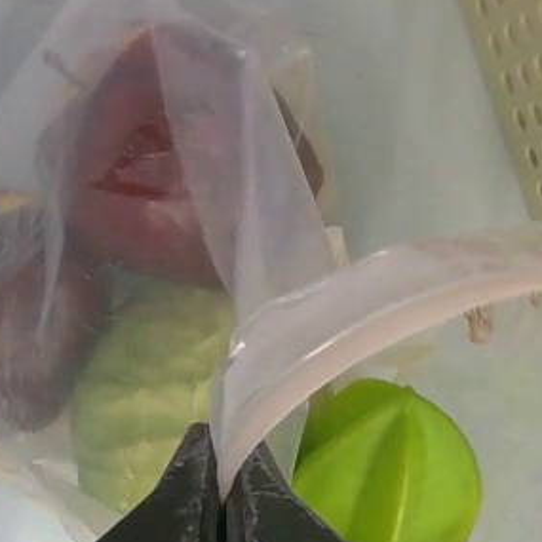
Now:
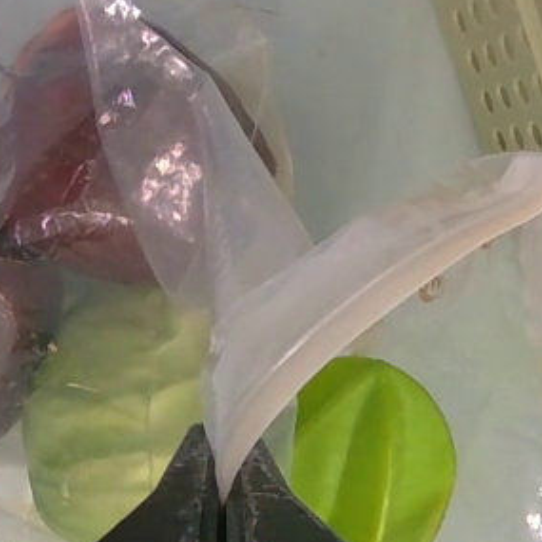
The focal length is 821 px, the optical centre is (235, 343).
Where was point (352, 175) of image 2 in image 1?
[389, 189]
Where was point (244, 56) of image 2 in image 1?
[289, 73]
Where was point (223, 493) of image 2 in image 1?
on the gripper
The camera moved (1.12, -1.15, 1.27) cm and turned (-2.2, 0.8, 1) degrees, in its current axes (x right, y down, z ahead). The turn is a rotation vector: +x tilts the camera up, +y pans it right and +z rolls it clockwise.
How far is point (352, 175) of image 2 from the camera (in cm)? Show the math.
Same point in image 1: (389, 189)
Lens distortion: small
With the camera's turn undone = (389, 189) rotated by (2.2, -0.8, -1) degrees = (375, 154)
Disparity in x = 375 - 352 = 23 px
Pixels from centre = 375 - 235 = 140 px
Depth = (focal length * move right - pixels from centre * move ahead) / disparity = (821 * 1.12 - 140 * 1.27) / 23 = (919.52 - 177.8) / 23 = 741.72 / 23 = 32.2 cm
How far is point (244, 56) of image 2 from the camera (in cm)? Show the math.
Same point in image 1: (289, 73)
Lens distortion: small
With the camera's turn undone = (289, 73) rotated by (2.2, -0.8, -1) degrees = (273, 37)
Disparity in x = 273 - 244 = 29 px
Pixels from centre = 273 - 235 = 38 px
Depth = (focal length * move right - pixels from centre * move ahead) / disparity = (821 * 1.12 - 38 * 1.27) / 29 = (919.52 - 48.26) / 29 = 871.26 / 29 = 30.0 cm
